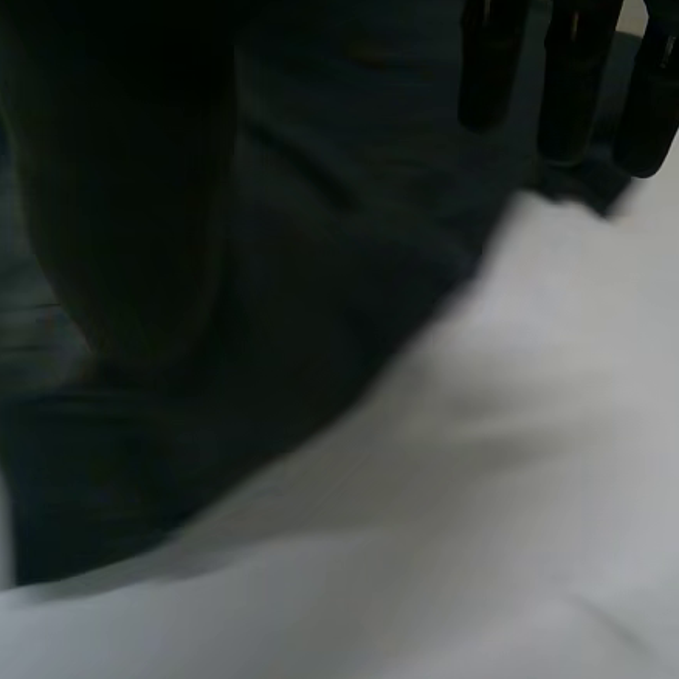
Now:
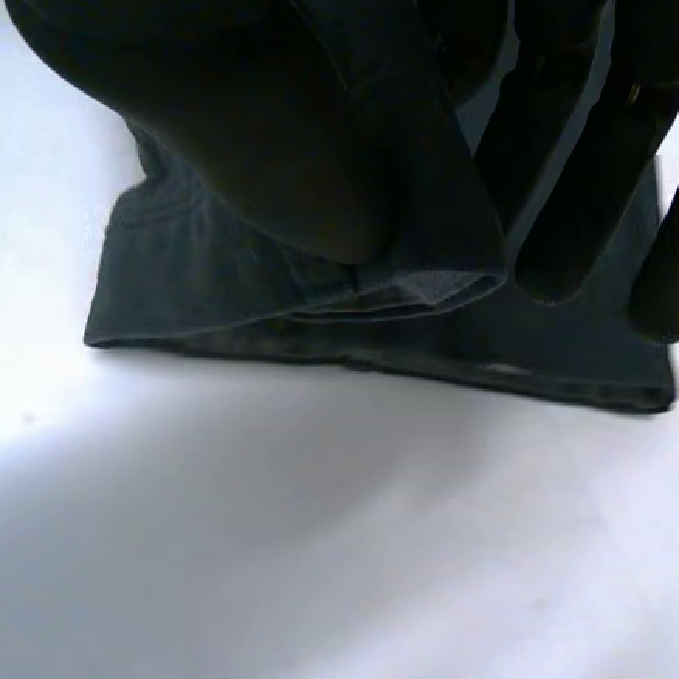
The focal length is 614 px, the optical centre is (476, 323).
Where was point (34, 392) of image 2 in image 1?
out of view
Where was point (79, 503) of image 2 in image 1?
out of view
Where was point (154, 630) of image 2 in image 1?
out of view
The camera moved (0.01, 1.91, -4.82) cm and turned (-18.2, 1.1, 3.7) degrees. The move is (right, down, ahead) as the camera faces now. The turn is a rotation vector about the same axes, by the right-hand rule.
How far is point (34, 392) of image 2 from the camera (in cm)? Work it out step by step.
In image 1: out of view, so can't triangulate
Estimated depth: about 18.7 cm
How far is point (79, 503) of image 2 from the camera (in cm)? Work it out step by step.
In image 1: out of view, so can't triangulate
Estimated depth: about 18.1 cm
